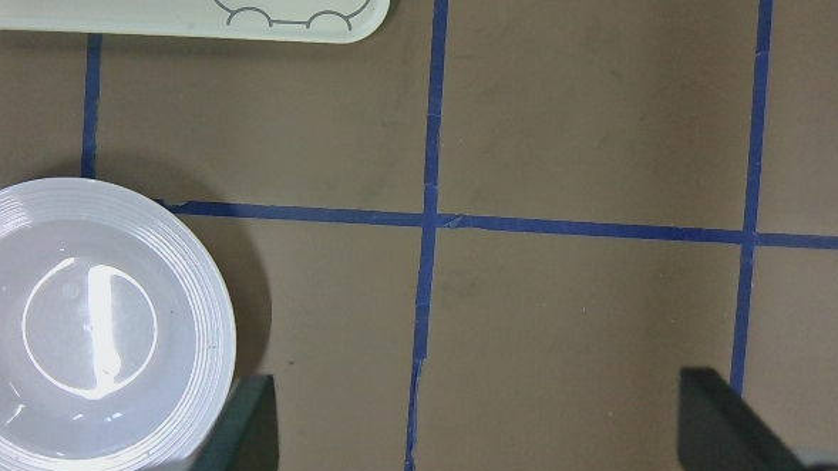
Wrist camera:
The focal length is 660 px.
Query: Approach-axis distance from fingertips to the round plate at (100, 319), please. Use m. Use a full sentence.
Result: The axial distance from the jaws to the round plate is 0.303 meters.
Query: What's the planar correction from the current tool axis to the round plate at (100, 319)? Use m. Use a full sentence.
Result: Aligning the claw with the round plate at (100, 319) in the gripper's frame takes 0.245 meters to the left and 0.099 meters down.
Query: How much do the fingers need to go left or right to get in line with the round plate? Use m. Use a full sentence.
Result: The sideways correction needed to align the end effector with the round plate is 0.245 meters to the left.
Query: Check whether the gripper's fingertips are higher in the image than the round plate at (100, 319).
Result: No.
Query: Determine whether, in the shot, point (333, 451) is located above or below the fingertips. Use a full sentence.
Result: In the shot, point (333, 451) is below the fingertips.
